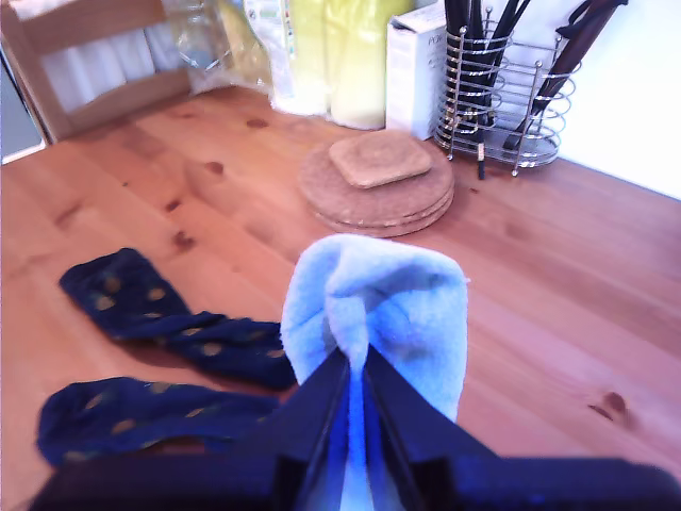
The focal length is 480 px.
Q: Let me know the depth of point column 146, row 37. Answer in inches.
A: That's 31.0 in.
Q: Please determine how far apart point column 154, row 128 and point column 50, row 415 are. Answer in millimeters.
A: They're about 499 mm apart.
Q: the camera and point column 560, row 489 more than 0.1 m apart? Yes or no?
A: No.
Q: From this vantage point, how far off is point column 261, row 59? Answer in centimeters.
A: Close to 75.2 cm.
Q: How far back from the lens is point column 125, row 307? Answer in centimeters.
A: The depth is 43.4 cm.
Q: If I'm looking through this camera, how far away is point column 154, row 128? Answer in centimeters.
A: Point column 154, row 128 sits about 73.9 cm away.
